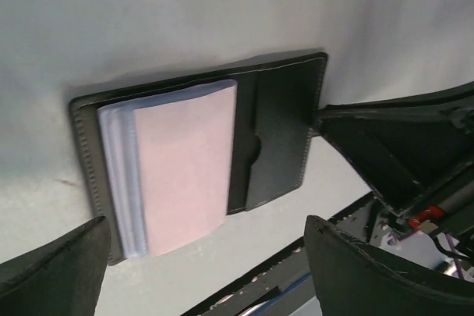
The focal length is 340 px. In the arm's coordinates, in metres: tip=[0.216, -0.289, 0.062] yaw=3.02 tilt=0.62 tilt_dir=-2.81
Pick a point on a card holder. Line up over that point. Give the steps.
Card holder: at (275, 134)
Going straight down, the gripper lands at: (163, 175)
Offset right in the picture ≈ 0.084 m
Offset up in the picture ≈ -0.001 m
Picture right, in the arm's axes = (cos(yaw), sin(yaw)) = (cos(3.02), sin(3.02)) = (-0.993, 0.121)
Picture up, in the arm's axes = (-sin(yaw), cos(yaw)) = (-0.121, -0.993)
Move = offset right * picture right + offset up * picture up = 0.084 * (-0.993, 0.121) + (-0.001) * (-0.121, -0.993) = (-0.083, 0.011) m
Goal = tip + move = (0.216, -0.289) + (-0.083, 0.011) = (0.133, -0.278) m
Length of the move = sqrt((-0.083)^2 + 0.011^2) = 0.084 m
Already lined up (within 0.02 m)? 0.084 >= 0.02, so no
